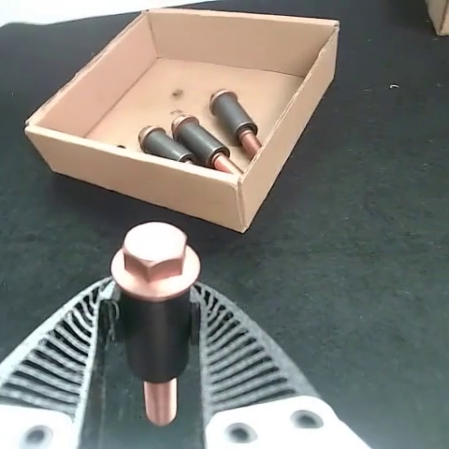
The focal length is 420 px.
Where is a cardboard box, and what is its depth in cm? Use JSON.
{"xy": [160, 70], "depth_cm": 34.9}
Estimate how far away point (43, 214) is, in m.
0.284
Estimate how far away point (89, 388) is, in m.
0.087
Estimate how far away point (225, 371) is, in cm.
9.4
